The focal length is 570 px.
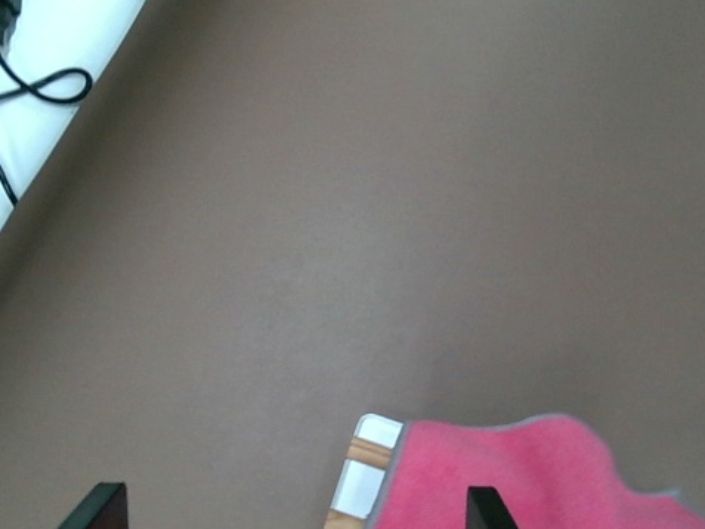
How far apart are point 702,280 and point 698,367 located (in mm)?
72

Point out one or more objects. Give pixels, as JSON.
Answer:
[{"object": "towel", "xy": [516, 510]}]

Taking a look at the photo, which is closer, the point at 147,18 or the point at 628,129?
the point at 628,129

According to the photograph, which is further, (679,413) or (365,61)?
(365,61)

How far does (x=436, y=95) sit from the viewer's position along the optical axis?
525 mm

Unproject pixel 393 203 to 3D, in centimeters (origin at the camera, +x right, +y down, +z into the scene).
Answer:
(3.5, -5.2, 49.4)

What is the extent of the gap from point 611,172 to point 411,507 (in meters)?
0.338

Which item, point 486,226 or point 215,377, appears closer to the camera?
point 215,377

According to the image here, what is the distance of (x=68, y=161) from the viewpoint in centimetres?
51.1

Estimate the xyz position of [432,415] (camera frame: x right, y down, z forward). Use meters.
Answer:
(0.061, 0.117, 0.441)

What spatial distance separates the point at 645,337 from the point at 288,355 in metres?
0.283

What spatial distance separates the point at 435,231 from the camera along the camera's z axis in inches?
19.16

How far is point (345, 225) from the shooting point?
0.489 m

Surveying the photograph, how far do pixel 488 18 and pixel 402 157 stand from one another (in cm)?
16.8

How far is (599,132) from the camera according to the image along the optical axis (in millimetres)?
512

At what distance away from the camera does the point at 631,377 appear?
0.448 meters

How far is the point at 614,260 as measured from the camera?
0.477 m

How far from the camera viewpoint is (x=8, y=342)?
46.3cm
